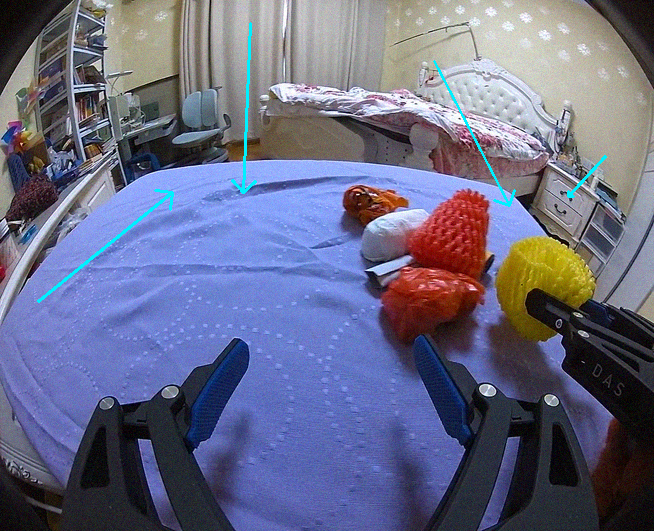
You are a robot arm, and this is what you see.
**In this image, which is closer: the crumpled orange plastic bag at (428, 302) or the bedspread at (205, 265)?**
the crumpled orange plastic bag

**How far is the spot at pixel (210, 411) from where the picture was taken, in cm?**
7.2 cm

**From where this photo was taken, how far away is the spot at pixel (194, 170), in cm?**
39.8 cm

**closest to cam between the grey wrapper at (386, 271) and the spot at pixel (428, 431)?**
the spot at pixel (428, 431)

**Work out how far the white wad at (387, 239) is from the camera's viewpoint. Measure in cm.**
19.8 cm

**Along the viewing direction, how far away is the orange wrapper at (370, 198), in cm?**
23.5 cm

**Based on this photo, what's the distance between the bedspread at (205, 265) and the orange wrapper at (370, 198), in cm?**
16.7 cm

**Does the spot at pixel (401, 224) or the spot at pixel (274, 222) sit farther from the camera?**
the spot at pixel (274, 222)

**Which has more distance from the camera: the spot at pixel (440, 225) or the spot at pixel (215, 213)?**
the spot at pixel (215, 213)

